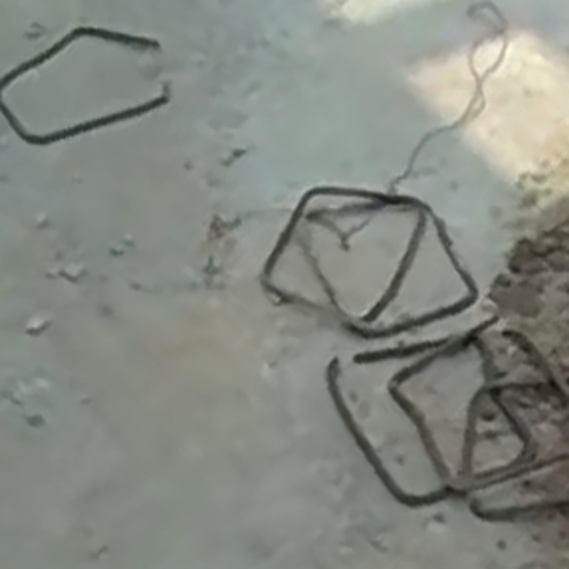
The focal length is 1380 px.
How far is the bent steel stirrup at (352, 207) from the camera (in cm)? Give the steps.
Edge pixels: (259, 277), (474, 277)
Physical size: about 11.7 cm
Size in the image = 474 - 259 = 215 px
Distance from the camera = focal length * physical size / size in the image = 1380 * 11.7 / 215 = 75.1 cm
